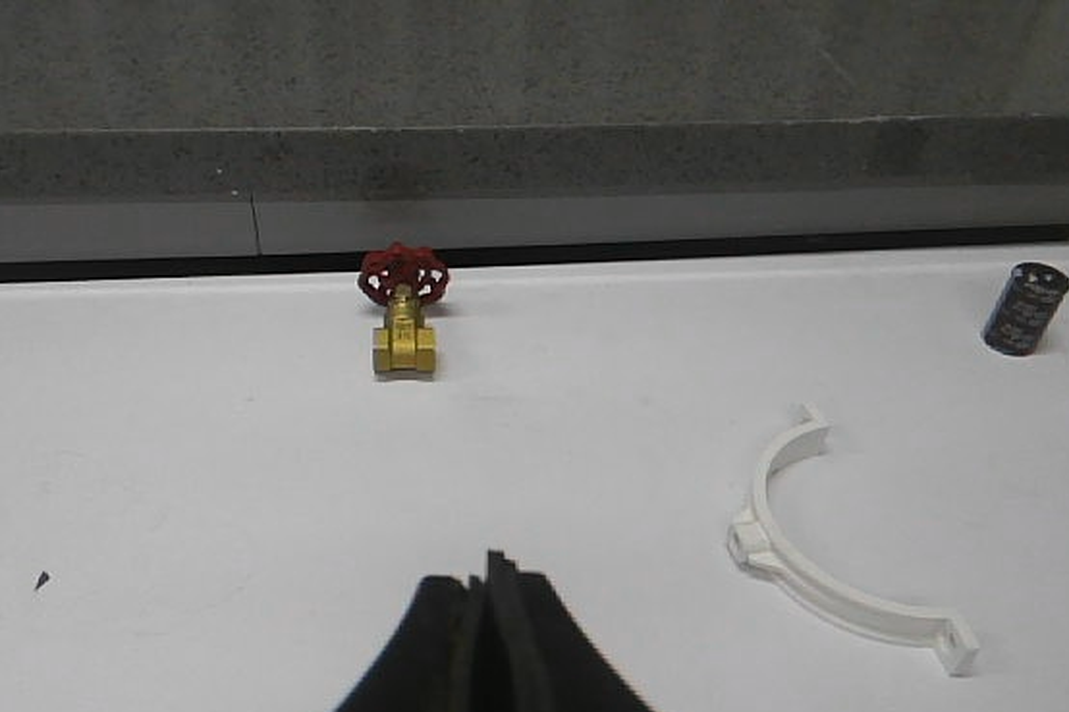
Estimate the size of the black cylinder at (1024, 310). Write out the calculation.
Real size ≈ 5.1 cm
Opposite edges: (1004, 351), (1047, 265)
Size in the image = √((1047 - 1004)² + (351 - 265)²) = 96 px
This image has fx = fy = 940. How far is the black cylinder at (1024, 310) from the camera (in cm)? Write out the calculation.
Distance = focal length × real size / size in the image = 940 × 5.1 / 96 = 49.9 cm
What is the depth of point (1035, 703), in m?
0.39
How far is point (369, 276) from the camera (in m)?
0.56
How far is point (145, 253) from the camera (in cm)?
57.9
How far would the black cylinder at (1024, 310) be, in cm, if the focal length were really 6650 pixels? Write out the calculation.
Distance = focal length × real size / size in the image = 6650 × 5.1 / 96 = 353.3 cm
